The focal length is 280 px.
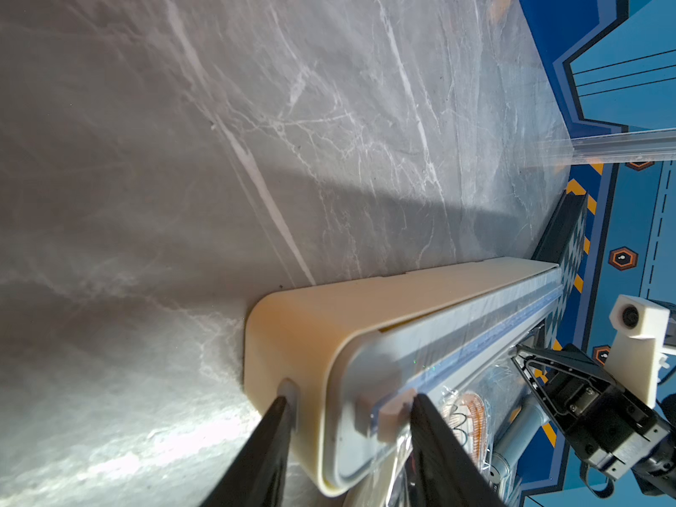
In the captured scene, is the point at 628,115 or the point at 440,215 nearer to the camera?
the point at 440,215

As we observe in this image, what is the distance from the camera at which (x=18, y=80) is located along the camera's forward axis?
77mm

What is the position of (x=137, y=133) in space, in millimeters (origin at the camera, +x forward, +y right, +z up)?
(94, -64, 36)

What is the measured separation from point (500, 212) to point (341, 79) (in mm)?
267

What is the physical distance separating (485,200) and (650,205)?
0.538m

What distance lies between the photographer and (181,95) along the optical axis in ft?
0.331

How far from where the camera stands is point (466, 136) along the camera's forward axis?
0.244 m

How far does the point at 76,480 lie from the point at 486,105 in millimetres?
349

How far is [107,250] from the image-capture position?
9.4 cm

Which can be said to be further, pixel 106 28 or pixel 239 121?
pixel 239 121

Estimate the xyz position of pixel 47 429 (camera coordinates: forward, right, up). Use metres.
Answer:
(0.091, -0.087, -0.049)

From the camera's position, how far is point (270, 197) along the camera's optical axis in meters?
0.129

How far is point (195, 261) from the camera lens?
11.2cm

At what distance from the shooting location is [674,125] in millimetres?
494

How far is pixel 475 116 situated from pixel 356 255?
7.31 inches

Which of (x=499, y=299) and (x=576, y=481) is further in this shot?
(x=576, y=481)

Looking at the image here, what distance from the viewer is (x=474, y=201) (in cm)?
27.3

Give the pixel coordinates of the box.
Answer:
[372, 307]
